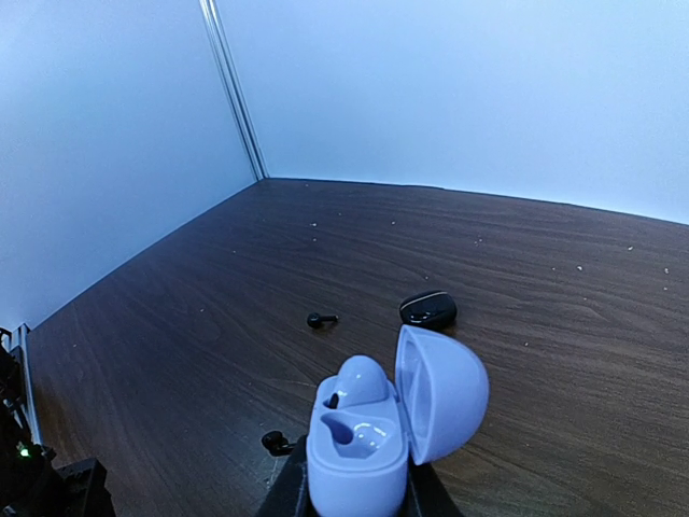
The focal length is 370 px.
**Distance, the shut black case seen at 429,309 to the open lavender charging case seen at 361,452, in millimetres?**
277 mm

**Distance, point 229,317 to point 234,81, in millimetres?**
686 mm

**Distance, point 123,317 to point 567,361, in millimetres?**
593 mm

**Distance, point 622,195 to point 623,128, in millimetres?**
103 mm

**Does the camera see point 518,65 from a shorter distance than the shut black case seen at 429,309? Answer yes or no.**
No

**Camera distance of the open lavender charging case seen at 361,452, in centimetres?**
6.9 cm

